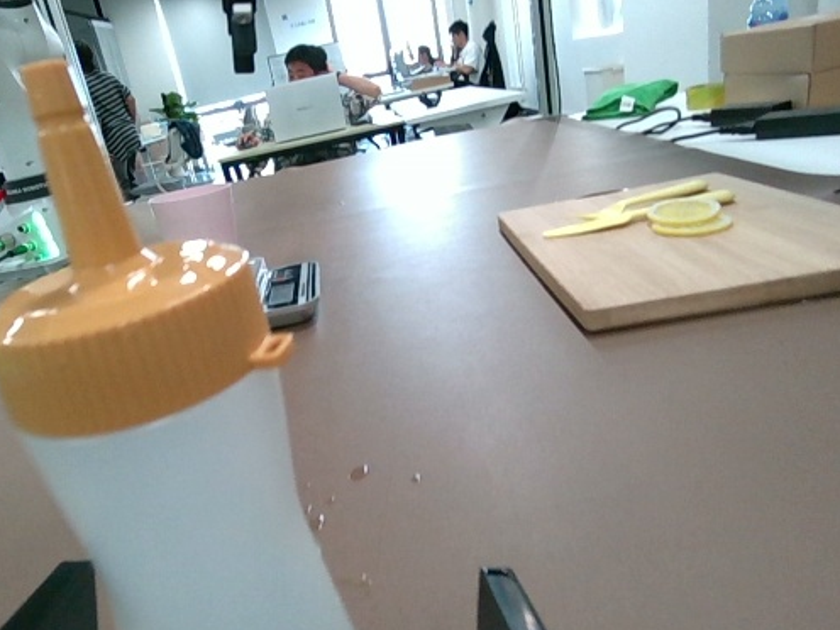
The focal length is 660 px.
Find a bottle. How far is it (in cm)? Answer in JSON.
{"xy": [134, 359], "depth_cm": 10.3}
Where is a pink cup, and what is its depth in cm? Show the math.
Position in the image: (198, 212)
Opposite edges: (154, 214), (234, 214)
Apparent size = 234 − 154 = 80 px
Real size ≈ 6.9 cm
Distance from the camera = focal length × real size ÷ apparent size = 660 × 6.9 ÷ 80 = 56.9 cm
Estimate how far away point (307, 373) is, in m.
0.47
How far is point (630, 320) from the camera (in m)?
0.42
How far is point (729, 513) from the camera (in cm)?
25.4
